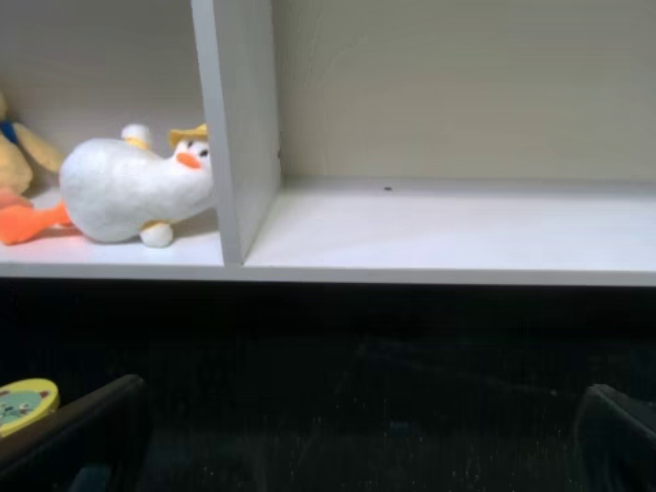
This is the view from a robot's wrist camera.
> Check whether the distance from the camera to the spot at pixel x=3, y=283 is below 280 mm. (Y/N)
N
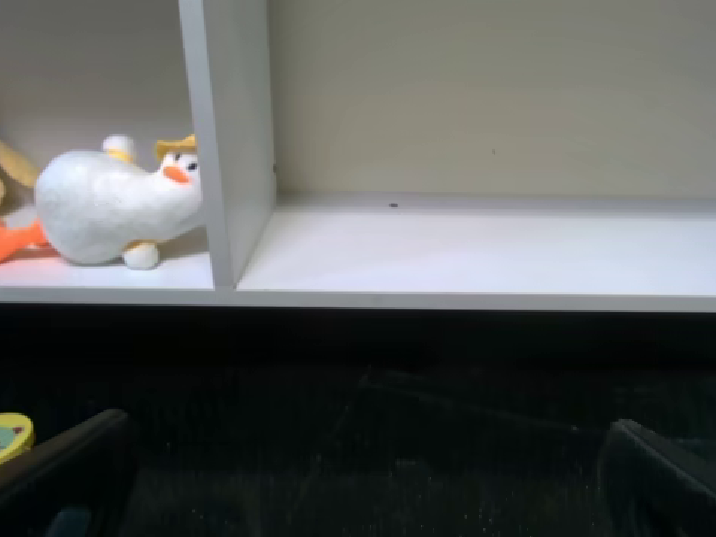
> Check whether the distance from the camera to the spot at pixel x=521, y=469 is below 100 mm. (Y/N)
N
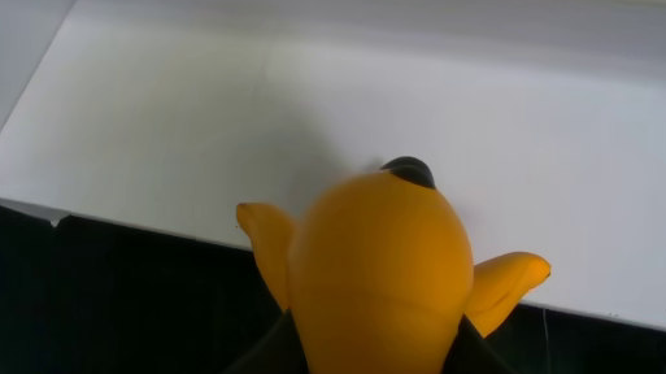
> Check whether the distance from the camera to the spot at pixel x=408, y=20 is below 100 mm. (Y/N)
N
